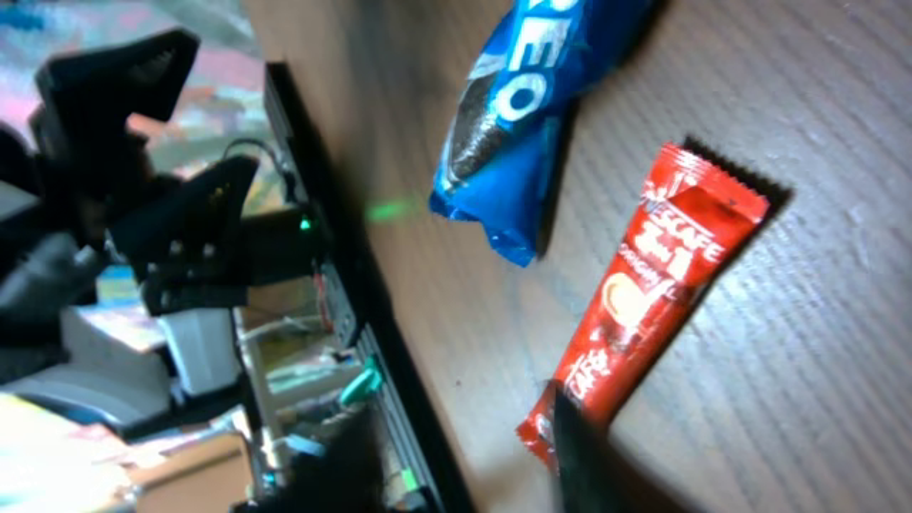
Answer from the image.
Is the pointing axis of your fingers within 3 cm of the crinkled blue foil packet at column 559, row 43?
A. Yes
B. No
B. No
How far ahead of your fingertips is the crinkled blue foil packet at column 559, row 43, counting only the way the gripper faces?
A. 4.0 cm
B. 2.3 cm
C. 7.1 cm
C. 7.1 cm
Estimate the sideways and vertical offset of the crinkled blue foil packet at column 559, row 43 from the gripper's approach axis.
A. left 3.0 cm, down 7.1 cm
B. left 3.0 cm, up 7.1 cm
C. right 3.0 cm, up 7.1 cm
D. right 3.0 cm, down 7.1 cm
C. right 3.0 cm, up 7.1 cm
